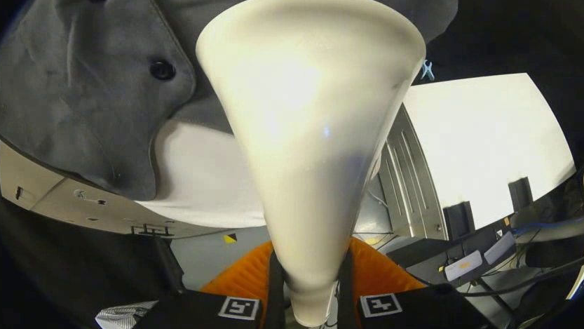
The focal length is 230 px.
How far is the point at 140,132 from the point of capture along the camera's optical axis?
0.15m

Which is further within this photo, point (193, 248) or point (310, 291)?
point (193, 248)

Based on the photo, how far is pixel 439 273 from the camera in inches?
21.26

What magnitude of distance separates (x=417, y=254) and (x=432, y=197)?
0.35 meters

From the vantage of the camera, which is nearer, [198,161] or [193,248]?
[198,161]

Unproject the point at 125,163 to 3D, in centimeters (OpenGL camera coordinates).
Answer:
(-16.1, -0.3, -17.8)

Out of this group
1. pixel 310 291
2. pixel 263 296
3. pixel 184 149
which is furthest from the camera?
pixel 184 149

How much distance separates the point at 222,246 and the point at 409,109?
1.07m

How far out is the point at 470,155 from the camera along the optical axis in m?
0.38

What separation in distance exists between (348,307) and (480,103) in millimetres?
589

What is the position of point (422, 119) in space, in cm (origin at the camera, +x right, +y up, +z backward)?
(27.5, 10.6, -42.1)

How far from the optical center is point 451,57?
72.3 centimetres

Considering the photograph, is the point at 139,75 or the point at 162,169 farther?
the point at 162,169

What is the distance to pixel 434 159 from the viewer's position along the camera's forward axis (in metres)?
0.40

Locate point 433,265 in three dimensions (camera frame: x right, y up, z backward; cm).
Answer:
(42.7, -37.4, -54.9)

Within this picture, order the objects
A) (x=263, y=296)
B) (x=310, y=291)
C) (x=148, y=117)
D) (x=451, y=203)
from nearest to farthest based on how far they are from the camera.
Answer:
(x=263, y=296) < (x=310, y=291) < (x=148, y=117) < (x=451, y=203)

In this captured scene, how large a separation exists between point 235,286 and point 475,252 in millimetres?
815

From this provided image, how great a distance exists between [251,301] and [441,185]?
0.44 m

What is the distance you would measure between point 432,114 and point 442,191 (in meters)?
0.19

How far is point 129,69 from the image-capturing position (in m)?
0.10

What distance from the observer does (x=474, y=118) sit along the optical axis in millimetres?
396

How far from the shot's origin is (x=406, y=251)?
0.65 m

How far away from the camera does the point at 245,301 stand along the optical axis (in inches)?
2.77
